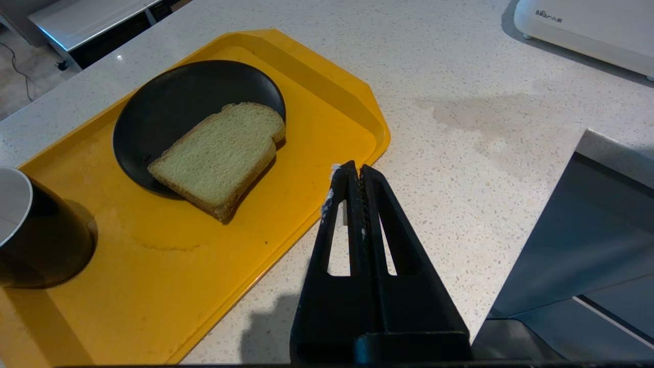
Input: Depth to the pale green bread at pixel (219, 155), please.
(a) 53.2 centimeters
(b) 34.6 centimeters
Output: b
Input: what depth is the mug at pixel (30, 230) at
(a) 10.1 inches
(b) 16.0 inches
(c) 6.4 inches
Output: a
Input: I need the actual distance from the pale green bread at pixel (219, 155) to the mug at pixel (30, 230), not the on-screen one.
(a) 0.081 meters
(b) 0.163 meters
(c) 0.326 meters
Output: b
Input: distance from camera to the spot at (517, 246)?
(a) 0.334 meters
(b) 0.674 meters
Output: a
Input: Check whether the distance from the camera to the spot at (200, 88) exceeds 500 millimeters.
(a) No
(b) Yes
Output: a
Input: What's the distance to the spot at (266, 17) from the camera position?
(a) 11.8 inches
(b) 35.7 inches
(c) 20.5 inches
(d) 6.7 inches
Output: c
